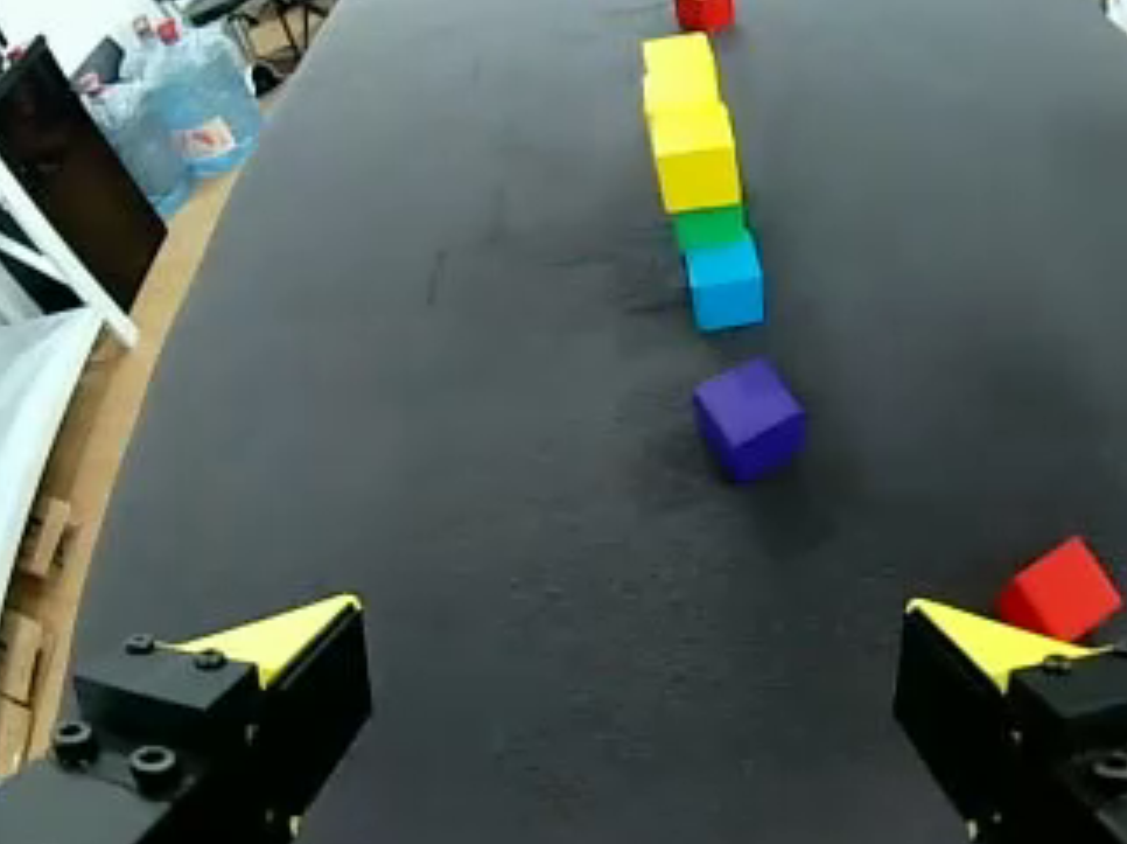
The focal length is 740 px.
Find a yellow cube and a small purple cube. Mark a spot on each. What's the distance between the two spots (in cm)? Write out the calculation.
Yellow cube: at (691, 134), depth ≈ 27.7 cm
Small purple cube: at (747, 411), depth ≈ 26.8 cm
Difference across the image ≈ 10.7 cm
Depth difference = 27.7 - 26.8 = 0.9 cm
Straight-line distance = sqrt(difference across the image^2 + depth difference^2) = sqrt(10.7^2 + 0.9^2) = 10.7 cm
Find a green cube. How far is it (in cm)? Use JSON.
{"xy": [701, 229], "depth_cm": 31.0}
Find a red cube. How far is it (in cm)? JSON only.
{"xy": [1058, 597], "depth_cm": 20.3}
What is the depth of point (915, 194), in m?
0.37
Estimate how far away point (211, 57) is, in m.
1.75
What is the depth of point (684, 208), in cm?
29.4
